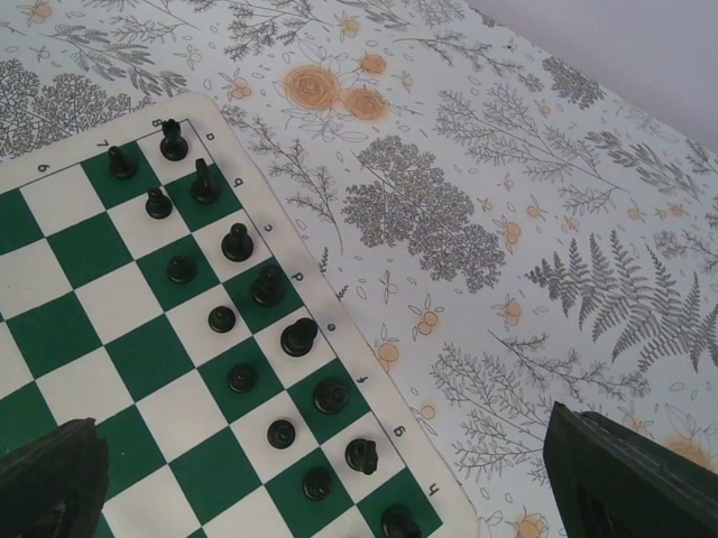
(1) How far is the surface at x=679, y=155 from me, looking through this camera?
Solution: roughly 16.6 in
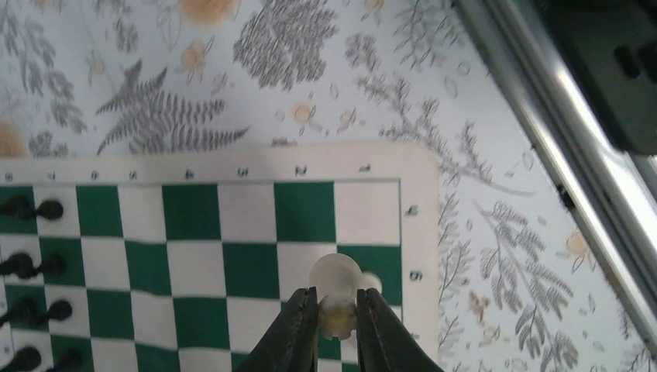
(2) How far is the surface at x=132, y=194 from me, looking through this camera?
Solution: roughly 8.8 in
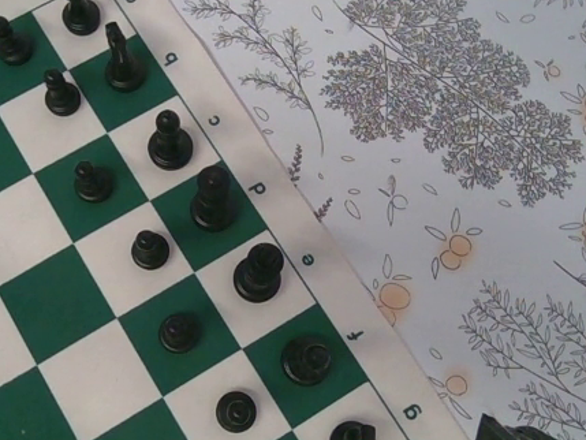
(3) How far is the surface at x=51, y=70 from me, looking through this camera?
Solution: roughly 9.3 in
